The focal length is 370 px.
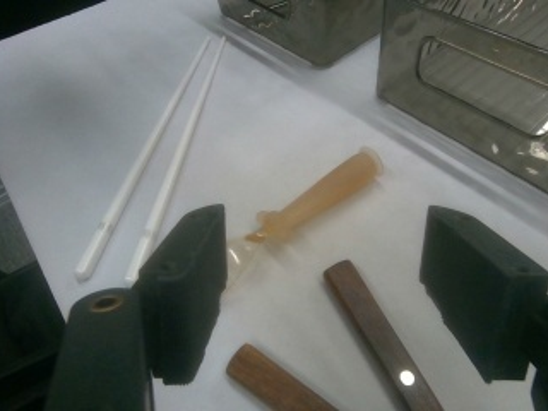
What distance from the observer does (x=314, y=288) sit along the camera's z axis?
192mm

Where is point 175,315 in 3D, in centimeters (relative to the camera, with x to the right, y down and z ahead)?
(-1.8, 2.0, 6.8)

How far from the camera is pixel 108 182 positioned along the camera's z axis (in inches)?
10.11

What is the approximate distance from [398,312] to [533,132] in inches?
4.68

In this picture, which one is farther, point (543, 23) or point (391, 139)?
point (543, 23)

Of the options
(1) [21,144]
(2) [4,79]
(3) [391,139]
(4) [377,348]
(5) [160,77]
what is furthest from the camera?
(2) [4,79]

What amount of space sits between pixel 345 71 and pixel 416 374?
0.230 meters

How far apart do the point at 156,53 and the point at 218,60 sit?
0.207 ft

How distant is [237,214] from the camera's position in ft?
0.744

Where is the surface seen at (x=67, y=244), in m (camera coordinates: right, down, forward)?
(-0.125, 0.023, 0.230)

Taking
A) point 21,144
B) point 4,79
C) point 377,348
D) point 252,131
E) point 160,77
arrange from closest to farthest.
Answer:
point 377,348
point 252,131
point 21,144
point 160,77
point 4,79

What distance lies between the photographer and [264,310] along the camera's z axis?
0.619 ft

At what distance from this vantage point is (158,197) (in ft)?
0.793

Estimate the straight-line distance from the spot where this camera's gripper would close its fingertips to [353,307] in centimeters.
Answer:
7.9

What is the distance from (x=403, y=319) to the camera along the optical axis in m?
0.177

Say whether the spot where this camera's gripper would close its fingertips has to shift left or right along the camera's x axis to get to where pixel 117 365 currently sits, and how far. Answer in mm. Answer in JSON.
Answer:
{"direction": "left", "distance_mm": 36}

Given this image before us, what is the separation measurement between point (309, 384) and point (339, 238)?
0.254 ft

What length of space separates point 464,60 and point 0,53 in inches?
16.54

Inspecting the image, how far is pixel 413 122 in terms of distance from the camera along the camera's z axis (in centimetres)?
25.4

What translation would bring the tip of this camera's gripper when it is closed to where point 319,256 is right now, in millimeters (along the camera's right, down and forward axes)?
(11, 21, 91)

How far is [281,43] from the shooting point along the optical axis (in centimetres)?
32.0

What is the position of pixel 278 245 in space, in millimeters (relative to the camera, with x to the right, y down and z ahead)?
(3, 23, 210)

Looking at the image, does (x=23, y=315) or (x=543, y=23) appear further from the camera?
(x=543, y=23)

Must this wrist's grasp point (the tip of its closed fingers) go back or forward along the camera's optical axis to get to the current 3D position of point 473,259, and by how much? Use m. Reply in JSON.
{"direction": "back", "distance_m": 0.035}

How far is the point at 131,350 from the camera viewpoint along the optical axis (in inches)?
2.17

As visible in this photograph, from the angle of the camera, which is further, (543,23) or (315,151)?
(543,23)

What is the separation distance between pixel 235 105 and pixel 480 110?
6.70 inches
